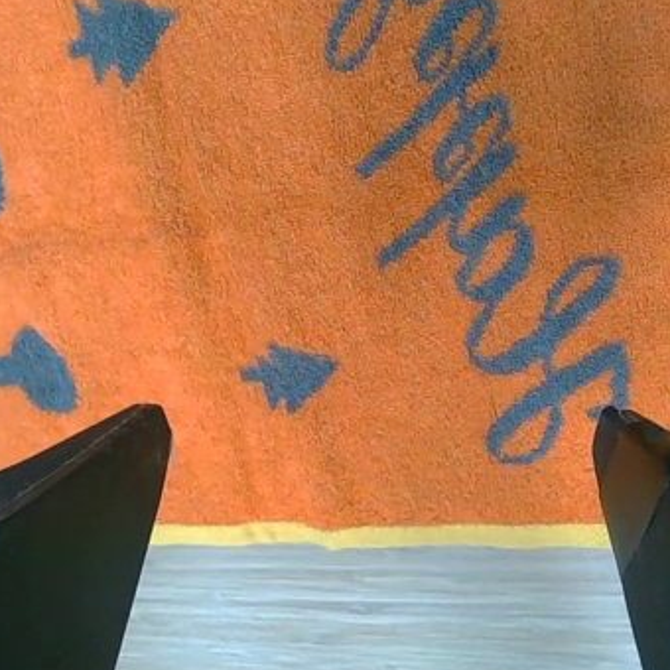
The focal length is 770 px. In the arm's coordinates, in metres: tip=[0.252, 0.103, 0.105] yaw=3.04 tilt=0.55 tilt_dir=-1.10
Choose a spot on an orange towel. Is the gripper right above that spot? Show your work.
Orange towel: pixel (320, 154)
Where the gripper would land: (478, 266)
Error right in the image ≈ -0.048 m
Error up in the image ≈ 0.029 m
Image right, in the arm's axes = (cos(yaw), sin(yaw)) = (cos(3.04), sin(3.04)) = (-0.995, 0.101)
Image up, in the arm's axes = (-sin(yaw), cos(yaw)) = (-0.101, -0.995)
Move = error right × image right + error up × image up = -0.048 × (-0.995, 0.101) + 0.029 × (-0.101, -0.995) = (0.045, -0.034) m
Goal = tip + move = (0.252, 0.103) + (0.045, -0.034) = (0.297, 0.069) m
Length of the move = √(0.045² + (-0.034)²) = 0.056 m
Lined up (within 0.02 m)? 0.056 ≥ 0.02, so no
